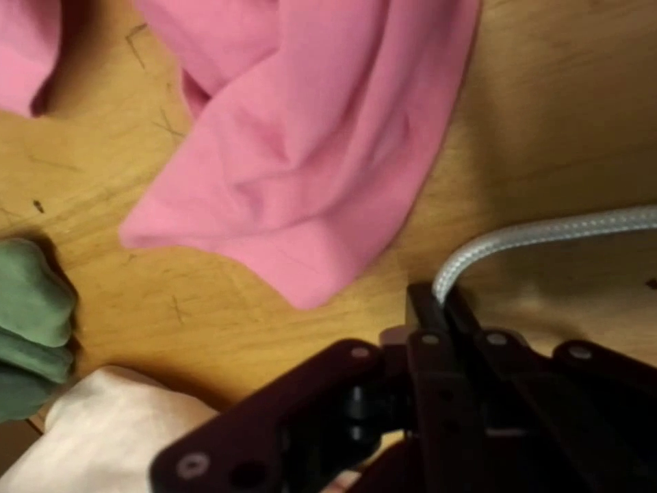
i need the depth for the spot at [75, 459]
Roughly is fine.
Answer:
24 cm
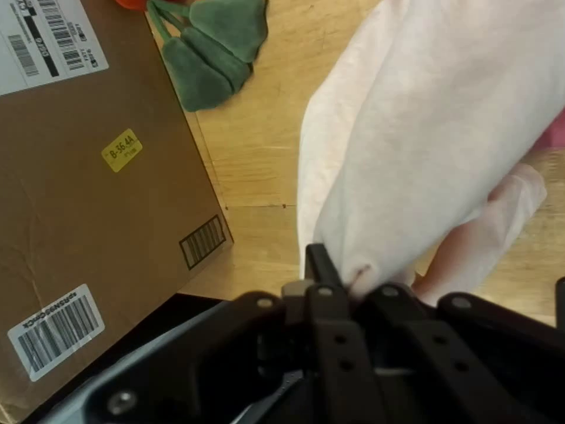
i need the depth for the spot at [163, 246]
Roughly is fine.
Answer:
47 cm
